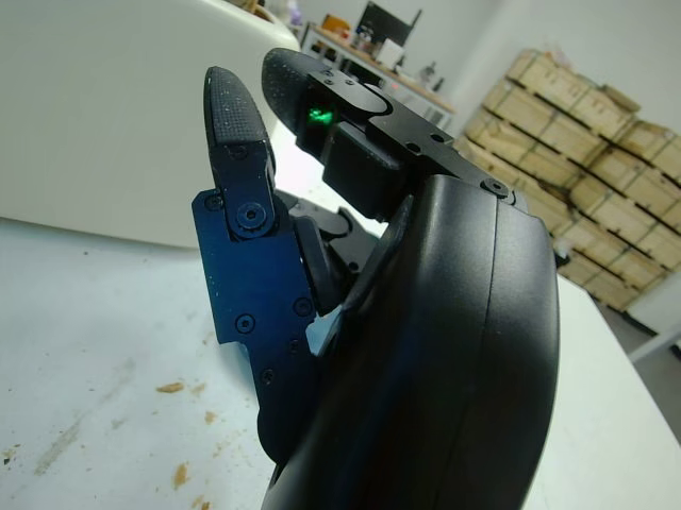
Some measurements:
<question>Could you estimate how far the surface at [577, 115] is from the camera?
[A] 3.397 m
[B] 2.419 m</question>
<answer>[B]</answer>
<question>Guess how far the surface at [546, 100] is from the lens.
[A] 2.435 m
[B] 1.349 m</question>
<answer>[A]</answer>
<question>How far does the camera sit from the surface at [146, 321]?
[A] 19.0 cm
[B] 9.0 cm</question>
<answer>[A]</answer>
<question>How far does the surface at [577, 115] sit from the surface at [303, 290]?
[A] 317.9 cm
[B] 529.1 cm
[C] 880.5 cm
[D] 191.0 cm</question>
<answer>[A]</answer>
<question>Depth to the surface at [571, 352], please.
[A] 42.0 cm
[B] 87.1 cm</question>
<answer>[A]</answer>
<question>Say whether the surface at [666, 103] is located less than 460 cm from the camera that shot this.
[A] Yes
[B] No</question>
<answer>[A]</answer>
